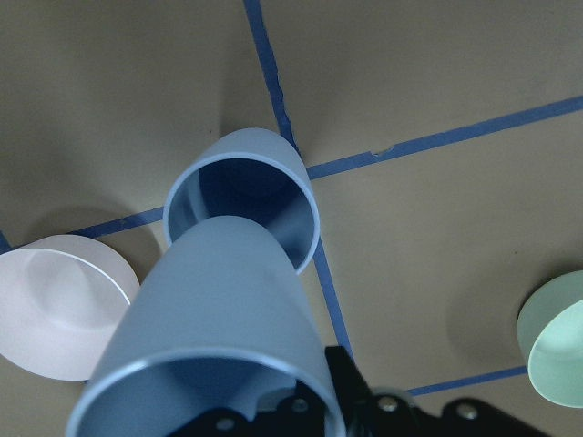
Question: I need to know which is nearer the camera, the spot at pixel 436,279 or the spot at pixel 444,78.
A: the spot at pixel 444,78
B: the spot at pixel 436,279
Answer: A

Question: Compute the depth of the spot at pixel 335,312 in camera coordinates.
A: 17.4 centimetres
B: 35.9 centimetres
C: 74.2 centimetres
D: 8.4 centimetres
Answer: B

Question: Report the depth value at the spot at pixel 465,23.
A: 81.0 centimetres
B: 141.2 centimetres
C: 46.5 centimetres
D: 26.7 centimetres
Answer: D

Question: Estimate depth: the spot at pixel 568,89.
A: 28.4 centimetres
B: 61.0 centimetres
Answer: A

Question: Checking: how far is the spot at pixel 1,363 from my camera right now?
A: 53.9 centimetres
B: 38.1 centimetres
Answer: B

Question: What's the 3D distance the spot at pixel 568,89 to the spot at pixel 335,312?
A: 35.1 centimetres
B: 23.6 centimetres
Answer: B

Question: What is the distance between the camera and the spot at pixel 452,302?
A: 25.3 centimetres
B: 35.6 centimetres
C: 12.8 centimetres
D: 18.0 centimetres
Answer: B

